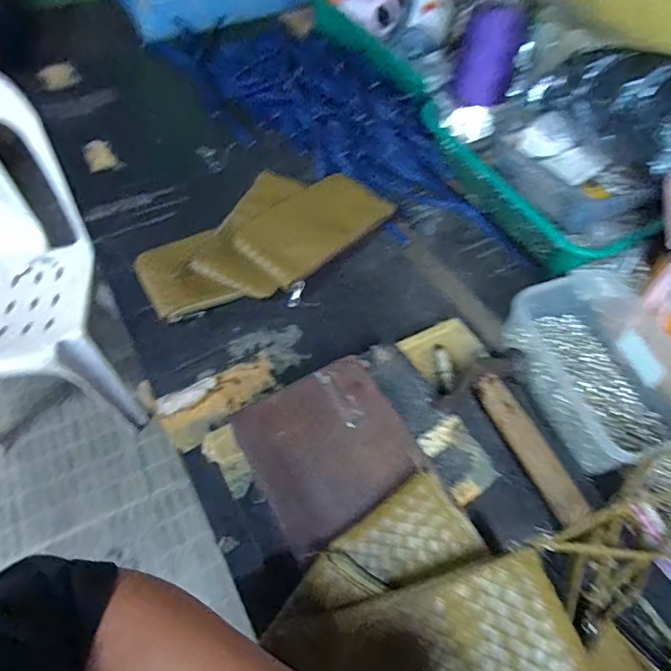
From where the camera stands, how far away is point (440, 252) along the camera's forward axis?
2.022ft

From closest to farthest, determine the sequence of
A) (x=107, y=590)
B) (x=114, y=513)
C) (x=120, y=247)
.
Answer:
(x=107, y=590) → (x=120, y=247) → (x=114, y=513)

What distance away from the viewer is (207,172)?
0.692 m

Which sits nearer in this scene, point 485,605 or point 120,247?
point 485,605

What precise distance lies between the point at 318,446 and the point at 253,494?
0.082 m

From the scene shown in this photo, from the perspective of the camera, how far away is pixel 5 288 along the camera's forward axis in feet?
3.610

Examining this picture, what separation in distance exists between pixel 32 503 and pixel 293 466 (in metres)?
1.169

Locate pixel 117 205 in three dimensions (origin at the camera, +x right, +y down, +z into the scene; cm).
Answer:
(-31.0, -18.4, 65.7)

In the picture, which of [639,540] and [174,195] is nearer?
[639,540]

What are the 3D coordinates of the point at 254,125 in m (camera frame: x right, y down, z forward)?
(-0.128, -0.333, 0.734)

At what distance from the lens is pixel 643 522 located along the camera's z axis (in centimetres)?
40.6

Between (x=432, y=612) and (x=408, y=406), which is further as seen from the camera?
(x=408, y=406)

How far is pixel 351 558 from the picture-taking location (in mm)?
334

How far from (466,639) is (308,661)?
0.107 m

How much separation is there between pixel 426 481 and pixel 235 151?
1.885 feet

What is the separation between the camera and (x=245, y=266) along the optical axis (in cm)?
56.2

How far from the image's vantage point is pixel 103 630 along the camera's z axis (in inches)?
8.63

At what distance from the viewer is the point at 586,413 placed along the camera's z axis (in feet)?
1.627

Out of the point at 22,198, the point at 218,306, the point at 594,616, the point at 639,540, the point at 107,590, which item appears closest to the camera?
the point at 107,590

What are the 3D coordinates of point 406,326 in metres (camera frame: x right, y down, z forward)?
(0.087, -0.011, 0.562)

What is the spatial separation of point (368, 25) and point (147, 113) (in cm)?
37.8

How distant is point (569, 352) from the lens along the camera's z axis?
0.538m

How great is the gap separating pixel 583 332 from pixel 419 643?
0.399 meters
